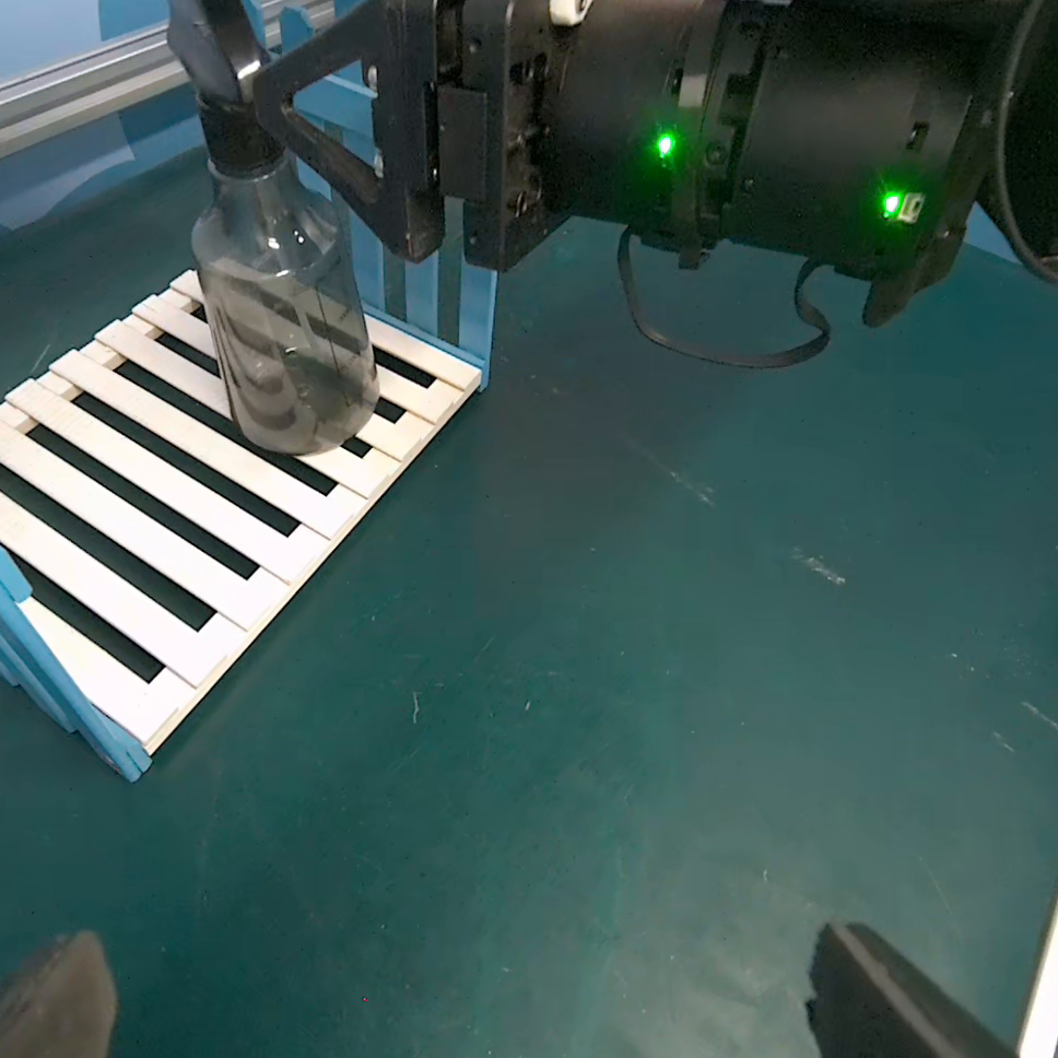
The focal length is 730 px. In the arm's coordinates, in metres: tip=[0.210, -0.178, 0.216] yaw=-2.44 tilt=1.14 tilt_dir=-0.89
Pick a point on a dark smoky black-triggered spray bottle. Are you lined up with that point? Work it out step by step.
Dark smoky black-triggered spray bottle: pixel (272, 231)
Going straight down, the gripper lands at: (434, 1056)
Error right in the image ≈ -0.076 m
Error up in the image ≈ 0.254 m
Image right, in the arm's axes = (cos(yaw), sin(yaw)) = (cos(-2.44), sin(-2.44)) = (-0.764, -0.645)
Image up, in the arm's axes = (-sin(yaw), cos(yaw)) = (0.645, -0.764)
Move = error right × image right + error up × image up = -0.076 × (-0.764, -0.645) + 0.254 × (0.645, -0.764) = (0.222, -0.145) m
Goal = tip + move = (0.210, -0.178) + (0.222, -0.145) = (0.432, -0.323) m
Length of the move = √(0.222² + (-0.145)²) = 0.265 m
Lined up (within 0.02 m)? 0.265 ≥ 0.02, so no
